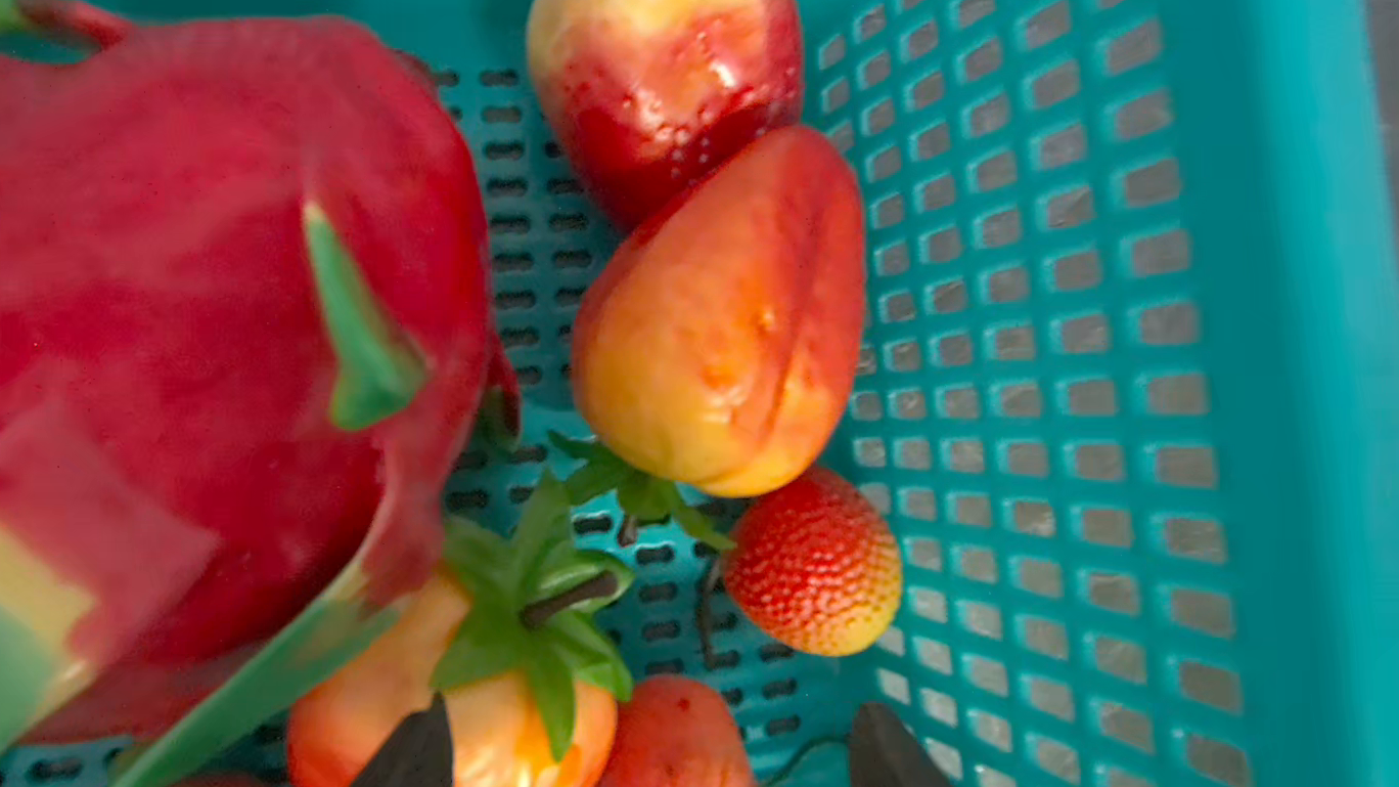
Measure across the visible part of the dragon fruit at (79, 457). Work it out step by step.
Physical size ≈ 9.6 cm
Edge pixels: (79, 6), (79, 738)
Apparent size = 738 - 6 = 732 px
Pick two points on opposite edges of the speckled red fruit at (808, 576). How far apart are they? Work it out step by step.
Physical size ≈ 3.6 cm
Edge pixels: (759, 626), (874, 511)
Apparent size = sqrt((874 - 759)^2 + (626 - 511)^2) = 163 px
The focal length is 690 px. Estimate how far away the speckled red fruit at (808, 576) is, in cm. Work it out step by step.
Distance = focal length * physical size / apparent size = 690 * 3.6 / 163 = 15.2 cm
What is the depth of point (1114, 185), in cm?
11.8
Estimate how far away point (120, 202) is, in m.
0.080
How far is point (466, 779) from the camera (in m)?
0.120
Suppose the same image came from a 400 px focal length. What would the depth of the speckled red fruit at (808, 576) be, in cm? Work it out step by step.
Distance = focal length * physical size / apparent size = 400 * 3.6 / 163 = 8.8 cm
